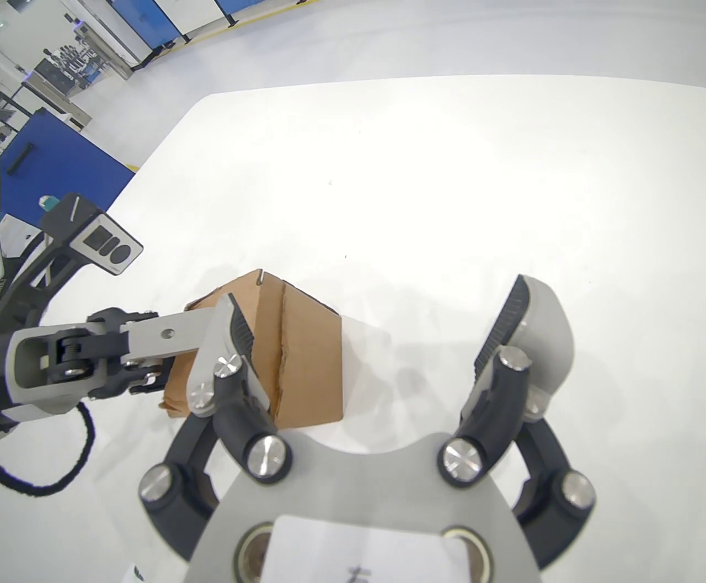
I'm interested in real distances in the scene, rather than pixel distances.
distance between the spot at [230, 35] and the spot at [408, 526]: 4940 mm
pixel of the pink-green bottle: Not in frame
